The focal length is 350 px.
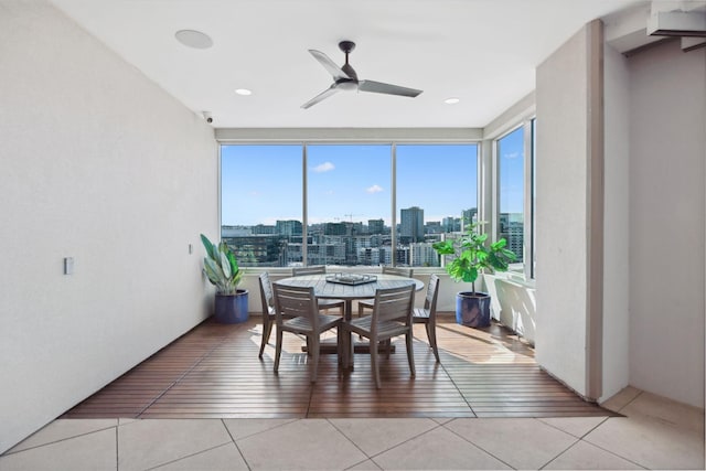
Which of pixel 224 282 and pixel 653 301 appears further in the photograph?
pixel 224 282

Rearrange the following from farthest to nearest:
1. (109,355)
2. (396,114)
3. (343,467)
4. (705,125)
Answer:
(396,114) → (109,355) → (705,125) → (343,467)

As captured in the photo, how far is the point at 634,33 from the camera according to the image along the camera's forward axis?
7.84 ft

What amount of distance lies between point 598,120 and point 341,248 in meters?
3.74

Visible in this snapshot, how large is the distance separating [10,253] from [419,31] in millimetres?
3044

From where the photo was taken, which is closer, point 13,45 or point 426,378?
point 13,45

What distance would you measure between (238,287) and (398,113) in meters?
3.36

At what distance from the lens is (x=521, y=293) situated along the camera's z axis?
407cm

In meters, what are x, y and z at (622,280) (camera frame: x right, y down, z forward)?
(2.05, 0.34, 2.65)

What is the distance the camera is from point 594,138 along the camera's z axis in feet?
8.23

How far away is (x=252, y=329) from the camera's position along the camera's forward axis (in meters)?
4.45

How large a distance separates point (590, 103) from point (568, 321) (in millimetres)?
1650

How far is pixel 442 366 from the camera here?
10.6ft

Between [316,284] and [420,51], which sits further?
[316,284]

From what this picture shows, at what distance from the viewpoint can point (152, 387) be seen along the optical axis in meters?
2.83

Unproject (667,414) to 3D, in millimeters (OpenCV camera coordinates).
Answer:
(2134, 1211, 2361)

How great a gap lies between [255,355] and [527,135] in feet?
12.8

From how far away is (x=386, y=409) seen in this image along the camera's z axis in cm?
248

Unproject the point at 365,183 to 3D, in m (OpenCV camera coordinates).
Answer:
(0.20, -0.81, 5.46)

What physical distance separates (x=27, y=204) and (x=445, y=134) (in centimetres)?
479

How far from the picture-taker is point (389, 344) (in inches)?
137

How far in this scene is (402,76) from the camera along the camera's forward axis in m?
3.42

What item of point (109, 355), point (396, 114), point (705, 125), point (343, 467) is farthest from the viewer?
point (396, 114)
